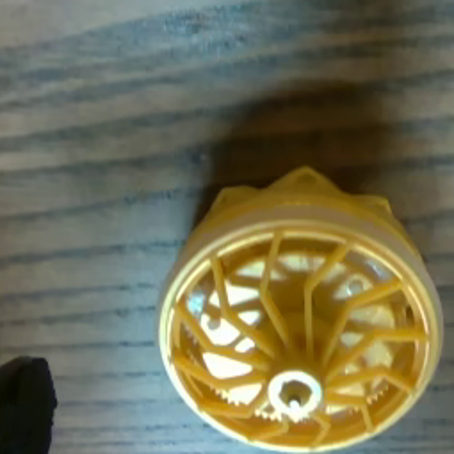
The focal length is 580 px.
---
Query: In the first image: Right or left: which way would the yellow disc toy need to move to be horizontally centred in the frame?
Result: left
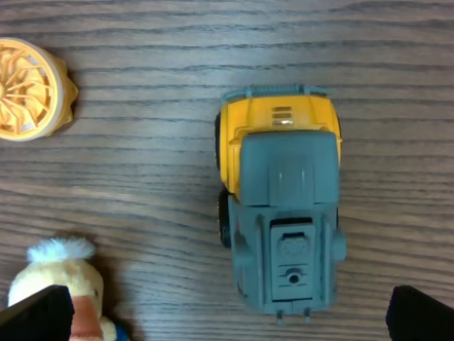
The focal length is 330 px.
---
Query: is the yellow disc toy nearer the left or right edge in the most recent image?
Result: left
